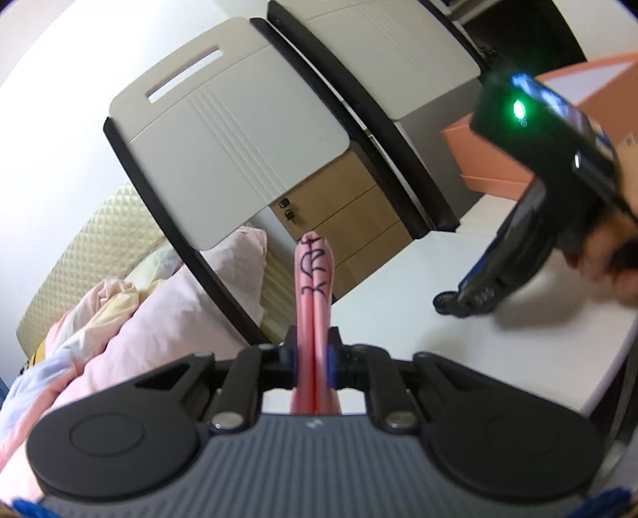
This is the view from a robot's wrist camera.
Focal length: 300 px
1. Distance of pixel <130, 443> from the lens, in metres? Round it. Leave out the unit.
0.04
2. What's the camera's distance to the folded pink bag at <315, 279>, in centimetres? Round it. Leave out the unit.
14
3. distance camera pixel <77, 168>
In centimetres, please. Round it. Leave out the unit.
115
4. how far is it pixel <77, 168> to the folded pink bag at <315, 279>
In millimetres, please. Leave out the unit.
1744
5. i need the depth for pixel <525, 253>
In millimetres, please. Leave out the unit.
126
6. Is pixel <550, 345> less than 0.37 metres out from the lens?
yep
